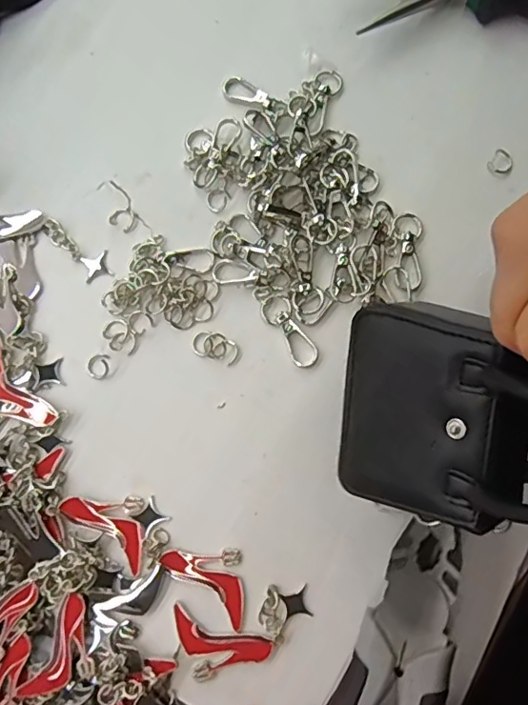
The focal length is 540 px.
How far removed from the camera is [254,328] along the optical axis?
0.269 meters

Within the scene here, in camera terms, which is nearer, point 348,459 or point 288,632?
point 348,459

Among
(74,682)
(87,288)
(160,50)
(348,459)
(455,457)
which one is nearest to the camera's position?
(455,457)

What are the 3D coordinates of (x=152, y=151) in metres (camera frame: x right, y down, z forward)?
(-0.058, -0.106, 0.290)

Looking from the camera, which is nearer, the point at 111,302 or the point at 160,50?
the point at 111,302

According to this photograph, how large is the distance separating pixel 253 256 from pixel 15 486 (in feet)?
0.510

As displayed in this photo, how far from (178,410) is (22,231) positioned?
4.84 inches

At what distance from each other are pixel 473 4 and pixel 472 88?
1.80 inches

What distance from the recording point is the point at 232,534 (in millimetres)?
252

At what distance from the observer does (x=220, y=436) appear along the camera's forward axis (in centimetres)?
26.1

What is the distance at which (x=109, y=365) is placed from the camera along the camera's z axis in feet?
0.883

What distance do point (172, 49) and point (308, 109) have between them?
88 millimetres

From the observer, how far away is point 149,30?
1.021 feet

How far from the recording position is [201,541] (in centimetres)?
25.2

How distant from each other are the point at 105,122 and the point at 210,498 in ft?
0.678

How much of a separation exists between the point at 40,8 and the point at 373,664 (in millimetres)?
374

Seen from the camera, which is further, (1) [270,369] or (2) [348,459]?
(1) [270,369]

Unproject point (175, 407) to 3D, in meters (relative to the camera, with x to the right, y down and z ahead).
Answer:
(-0.042, 0.027, 0.264)

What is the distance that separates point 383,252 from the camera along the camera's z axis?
0.888ft

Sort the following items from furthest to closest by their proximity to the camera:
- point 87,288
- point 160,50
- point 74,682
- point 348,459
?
point 160,50 → point 87,288 → point 74,682 → point 348,459

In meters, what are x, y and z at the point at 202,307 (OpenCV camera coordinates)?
(-0.030, -0.022, 0.271)

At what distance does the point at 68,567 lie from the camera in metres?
0.246

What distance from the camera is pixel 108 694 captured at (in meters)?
0.236
